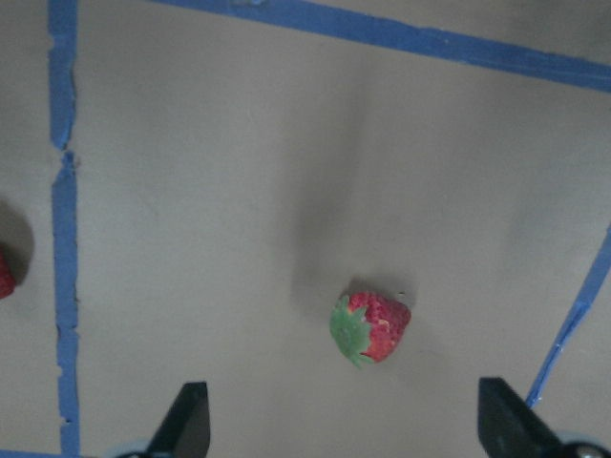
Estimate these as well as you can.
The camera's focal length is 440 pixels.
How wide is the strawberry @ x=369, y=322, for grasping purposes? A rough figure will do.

31 millimeters

